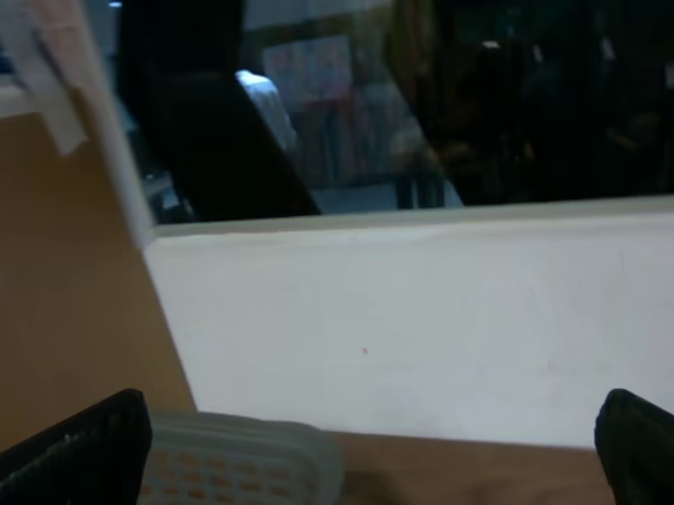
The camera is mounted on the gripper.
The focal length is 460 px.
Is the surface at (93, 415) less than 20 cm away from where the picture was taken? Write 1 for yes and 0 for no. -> 1
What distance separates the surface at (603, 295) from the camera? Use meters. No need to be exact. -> 0.57 m
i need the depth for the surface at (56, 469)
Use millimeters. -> 73 mm
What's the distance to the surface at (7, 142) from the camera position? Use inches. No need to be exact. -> 22 in
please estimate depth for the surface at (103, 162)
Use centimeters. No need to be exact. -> 70 cm
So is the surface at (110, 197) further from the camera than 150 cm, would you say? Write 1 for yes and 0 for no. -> 0
